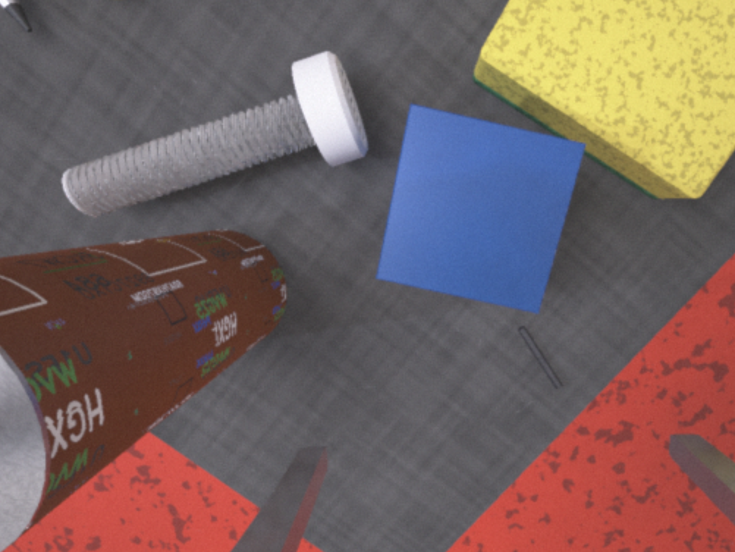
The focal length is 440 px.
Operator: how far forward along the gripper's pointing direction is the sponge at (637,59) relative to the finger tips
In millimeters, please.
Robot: 65 millimeters
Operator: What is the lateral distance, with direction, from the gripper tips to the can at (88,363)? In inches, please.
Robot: 3.2 inches left
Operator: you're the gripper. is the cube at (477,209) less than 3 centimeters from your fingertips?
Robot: No
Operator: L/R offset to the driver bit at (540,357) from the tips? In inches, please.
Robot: 1.4 inches right
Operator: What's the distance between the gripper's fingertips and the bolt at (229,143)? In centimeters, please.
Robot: 14.0 centimeters
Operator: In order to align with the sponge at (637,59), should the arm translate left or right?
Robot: Right
